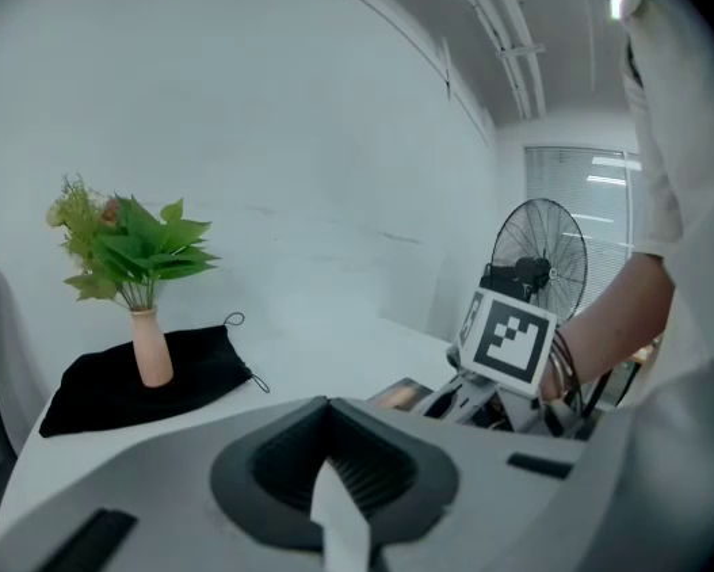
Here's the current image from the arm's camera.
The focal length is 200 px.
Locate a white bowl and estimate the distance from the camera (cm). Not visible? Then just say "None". None
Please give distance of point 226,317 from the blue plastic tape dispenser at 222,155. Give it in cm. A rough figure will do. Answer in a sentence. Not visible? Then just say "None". None
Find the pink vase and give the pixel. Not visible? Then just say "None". 149,346
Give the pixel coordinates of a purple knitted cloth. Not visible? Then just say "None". None
